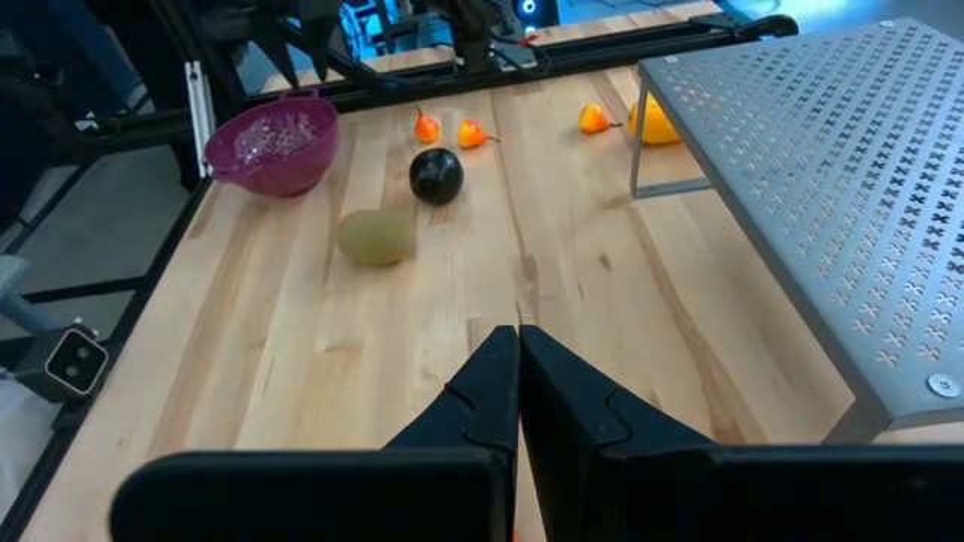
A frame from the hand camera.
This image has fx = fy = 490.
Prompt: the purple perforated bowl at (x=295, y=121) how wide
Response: The purple perforated bowl at (x=295, y=121): about 14.1 centimeters.

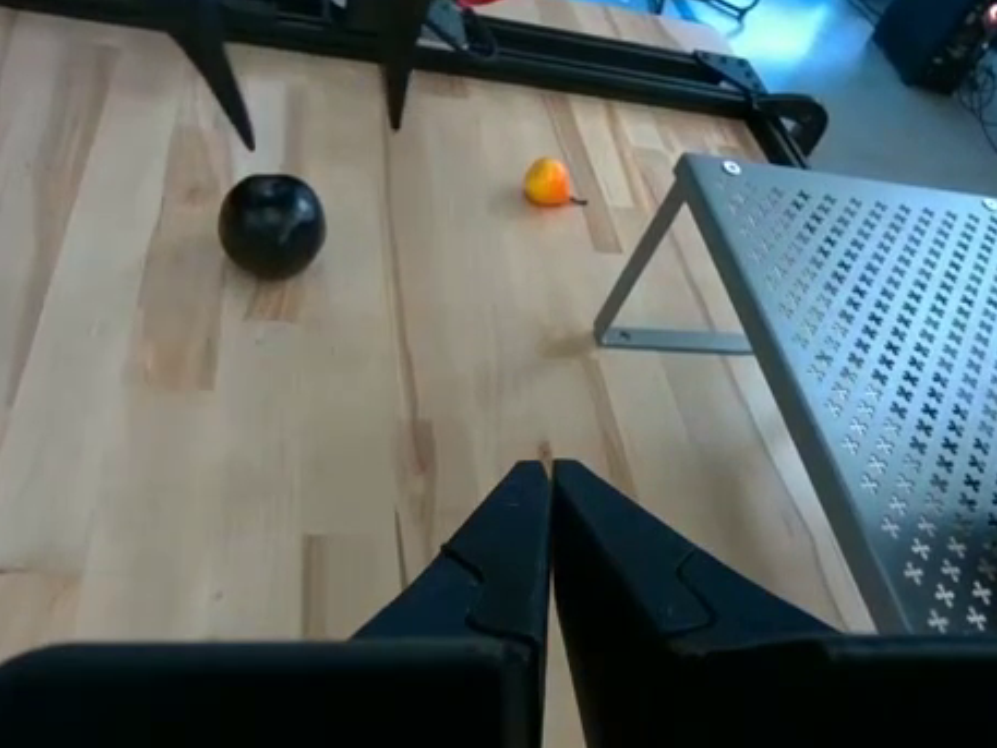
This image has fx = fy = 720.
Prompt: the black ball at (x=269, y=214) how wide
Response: The black ball at (x=269, y=214): about 5.6 centimeters.

